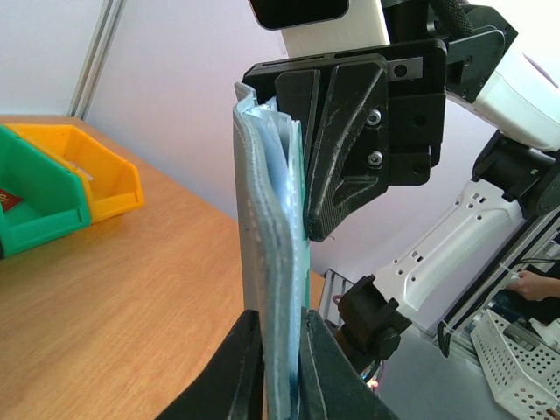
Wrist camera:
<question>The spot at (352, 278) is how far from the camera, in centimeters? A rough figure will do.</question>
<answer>81cm</answer>
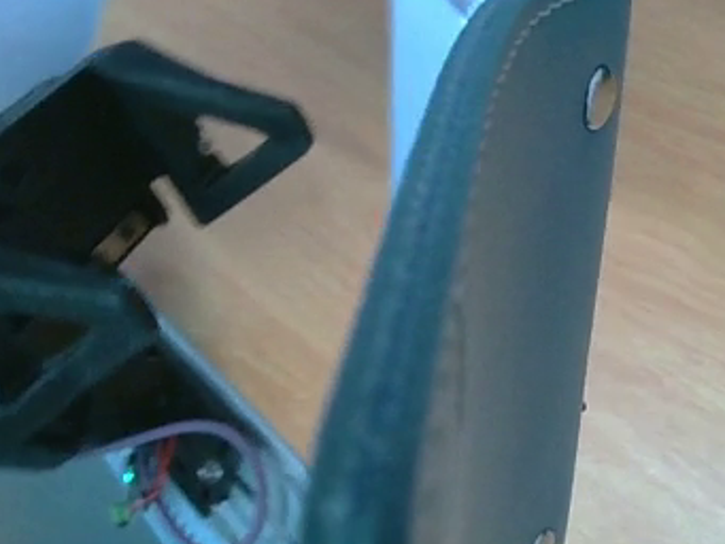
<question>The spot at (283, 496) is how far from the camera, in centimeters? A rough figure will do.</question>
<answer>49cm</answer>
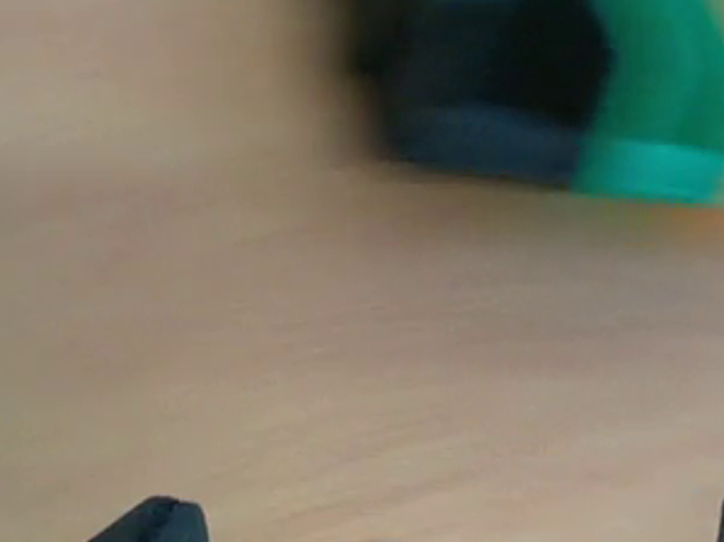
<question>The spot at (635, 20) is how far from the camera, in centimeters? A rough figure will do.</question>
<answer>51cm</answer>
